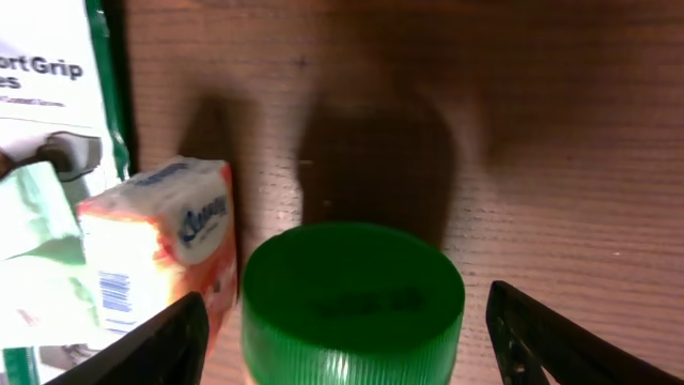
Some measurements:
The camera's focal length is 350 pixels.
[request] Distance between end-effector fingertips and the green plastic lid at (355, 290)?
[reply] 0.4 inches
